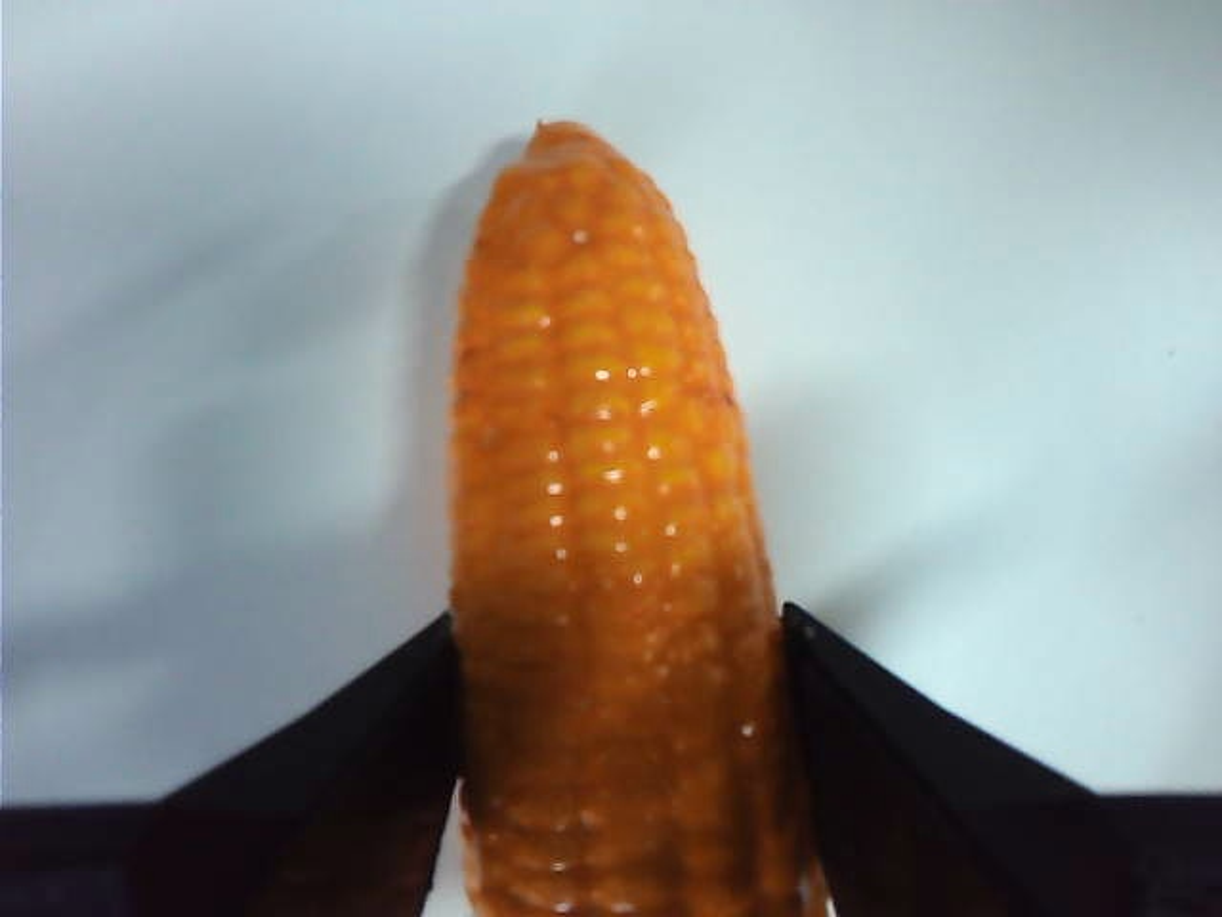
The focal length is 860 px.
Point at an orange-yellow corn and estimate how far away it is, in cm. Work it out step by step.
Pixel: (604, 497)
Opposite edges: (451, 531), (756, 515)
Span in the image = sqrt((756 - 451)^2 + (531 - 515)^2) = 305 px
Physical span ≈ 4.1 cm
Distance = focal length * physical span / span in the image = 860 * 4.1 / 305 = 11.6 cm
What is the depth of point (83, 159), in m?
0.154
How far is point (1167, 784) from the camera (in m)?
0.174
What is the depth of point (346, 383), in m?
0.159
